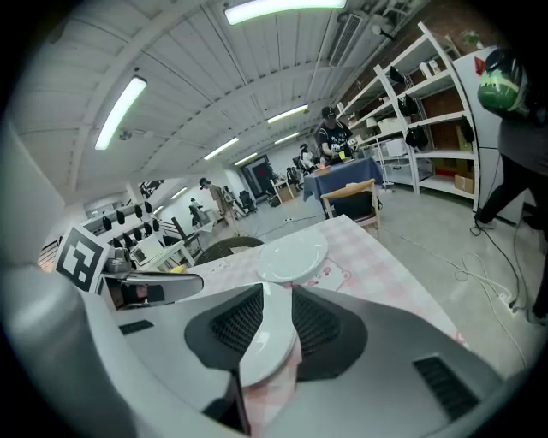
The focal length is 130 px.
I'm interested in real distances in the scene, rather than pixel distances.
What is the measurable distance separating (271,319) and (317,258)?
12.5cm

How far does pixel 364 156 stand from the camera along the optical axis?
243.8cm

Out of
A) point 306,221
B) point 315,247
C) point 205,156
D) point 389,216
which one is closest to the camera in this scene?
point 315,247

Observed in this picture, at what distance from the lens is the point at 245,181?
5.45 m

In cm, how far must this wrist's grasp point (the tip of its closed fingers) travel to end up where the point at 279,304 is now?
8.3

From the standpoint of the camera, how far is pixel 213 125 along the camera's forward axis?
8.784 ft

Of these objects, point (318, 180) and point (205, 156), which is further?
point (205, 156)

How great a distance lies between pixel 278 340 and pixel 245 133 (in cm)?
509.6

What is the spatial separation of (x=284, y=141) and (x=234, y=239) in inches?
220.66

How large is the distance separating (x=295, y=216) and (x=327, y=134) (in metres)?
1.76

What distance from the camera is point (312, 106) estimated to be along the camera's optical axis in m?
3.69

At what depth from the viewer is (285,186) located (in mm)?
4888

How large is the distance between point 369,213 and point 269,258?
0.96 m

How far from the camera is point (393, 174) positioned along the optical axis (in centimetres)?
175.3

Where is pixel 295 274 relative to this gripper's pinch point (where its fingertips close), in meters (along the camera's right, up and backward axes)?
(0.038, -0.038, -0.102)

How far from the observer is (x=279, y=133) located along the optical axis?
5027mm

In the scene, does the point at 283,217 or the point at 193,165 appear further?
the point at 193,165

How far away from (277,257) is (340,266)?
14.0 cm

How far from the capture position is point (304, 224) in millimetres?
2328

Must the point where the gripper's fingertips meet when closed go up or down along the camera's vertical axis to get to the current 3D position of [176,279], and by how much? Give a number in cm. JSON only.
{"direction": "down", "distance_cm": 2.1}

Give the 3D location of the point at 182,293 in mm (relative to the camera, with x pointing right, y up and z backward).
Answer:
(-122, -94, -131)

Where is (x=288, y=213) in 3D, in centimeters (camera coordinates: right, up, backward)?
(30.6, 18.8, -335.2)

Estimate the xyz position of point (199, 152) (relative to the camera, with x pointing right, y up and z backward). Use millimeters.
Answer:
(-2585, 2253, -3608)

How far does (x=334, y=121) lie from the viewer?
4.495 ft

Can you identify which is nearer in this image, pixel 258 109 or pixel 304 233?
pixel 304 233

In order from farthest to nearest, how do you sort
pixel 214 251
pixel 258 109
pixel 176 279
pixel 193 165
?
pixel 193 165, pixel 258 109, pixel 214 251, pixel 176 279

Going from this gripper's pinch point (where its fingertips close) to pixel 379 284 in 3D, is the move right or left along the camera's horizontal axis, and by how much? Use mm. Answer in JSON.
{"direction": "right", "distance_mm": 133}
